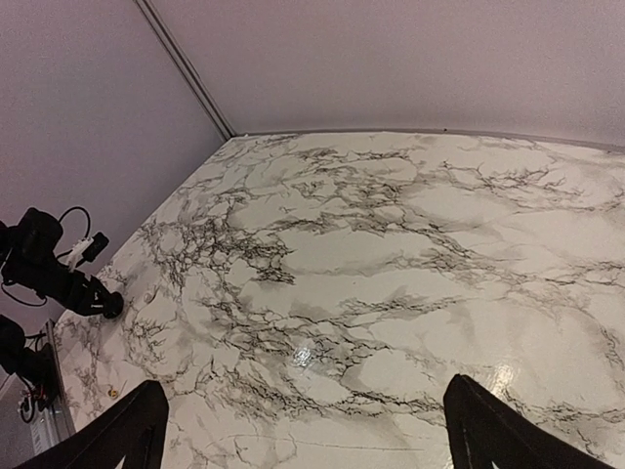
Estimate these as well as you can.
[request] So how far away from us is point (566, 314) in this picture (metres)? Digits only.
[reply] 0.223
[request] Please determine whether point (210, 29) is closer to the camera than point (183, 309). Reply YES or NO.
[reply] NO.
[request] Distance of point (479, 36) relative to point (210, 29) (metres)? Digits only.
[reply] 0.584
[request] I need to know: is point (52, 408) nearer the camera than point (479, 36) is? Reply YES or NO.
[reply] NO.
